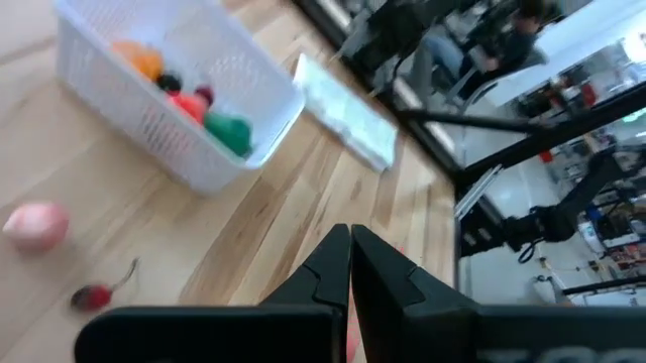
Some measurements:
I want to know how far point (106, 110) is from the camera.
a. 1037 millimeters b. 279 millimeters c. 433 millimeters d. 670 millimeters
b
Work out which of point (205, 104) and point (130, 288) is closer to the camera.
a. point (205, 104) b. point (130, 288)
b
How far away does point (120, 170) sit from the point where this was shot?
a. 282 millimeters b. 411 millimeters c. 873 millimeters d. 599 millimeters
a
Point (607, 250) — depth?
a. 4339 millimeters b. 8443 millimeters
a
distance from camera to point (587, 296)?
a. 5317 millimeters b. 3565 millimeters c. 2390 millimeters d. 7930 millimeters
b
